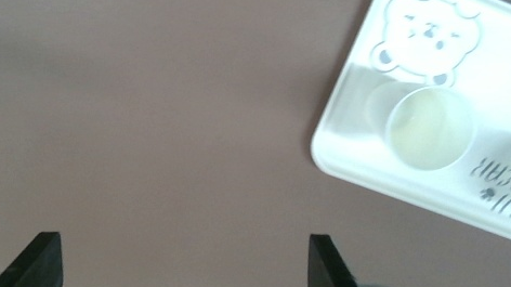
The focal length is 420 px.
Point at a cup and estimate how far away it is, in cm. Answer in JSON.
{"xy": [426, 125], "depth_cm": 42.8}
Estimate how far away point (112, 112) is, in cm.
44.0
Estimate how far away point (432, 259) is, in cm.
47.0
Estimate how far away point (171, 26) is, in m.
0.421
